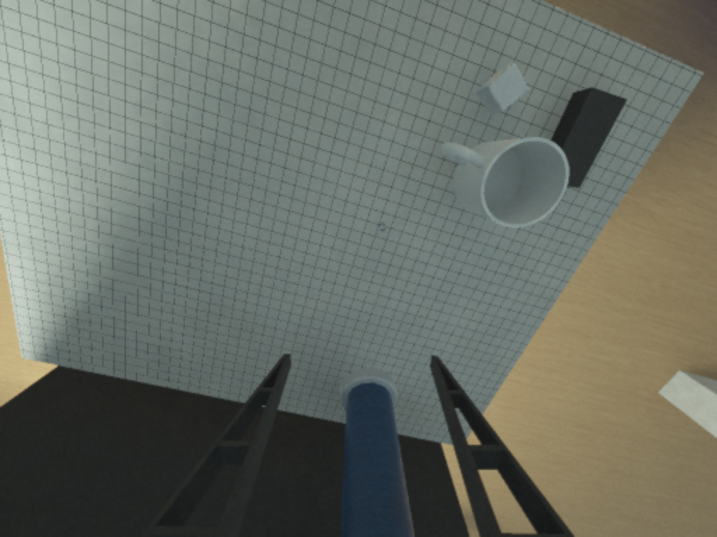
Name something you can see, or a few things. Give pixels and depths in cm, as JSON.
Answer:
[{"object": "mug", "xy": [511, 179], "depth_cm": 32.4}, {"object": "box", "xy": [586, 129], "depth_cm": 28.5}, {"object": "block", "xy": [502, 90], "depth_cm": 26.8}]

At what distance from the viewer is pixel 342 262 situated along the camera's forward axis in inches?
14.29

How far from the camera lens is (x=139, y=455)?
1.340 feet

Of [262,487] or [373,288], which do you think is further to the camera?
[262,487]

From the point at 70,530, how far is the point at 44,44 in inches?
20.78

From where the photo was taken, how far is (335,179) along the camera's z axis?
0.324m

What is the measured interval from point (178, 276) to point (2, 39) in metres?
0.274

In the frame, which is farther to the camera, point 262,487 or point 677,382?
point 677,382

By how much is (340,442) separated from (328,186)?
1.527ft

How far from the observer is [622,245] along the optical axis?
1234 millimetres

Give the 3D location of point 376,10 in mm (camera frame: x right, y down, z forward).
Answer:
(17, -248, 267)

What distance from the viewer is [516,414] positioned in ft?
5.299

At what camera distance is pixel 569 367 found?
148.9 cm

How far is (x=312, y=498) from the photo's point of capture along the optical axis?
42.5 cm

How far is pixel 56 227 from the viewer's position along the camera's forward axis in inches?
13.32

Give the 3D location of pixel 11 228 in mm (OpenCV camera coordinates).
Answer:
(-422, -49, 338)

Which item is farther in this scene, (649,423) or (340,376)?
(649,423)

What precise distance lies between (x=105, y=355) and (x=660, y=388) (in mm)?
2428
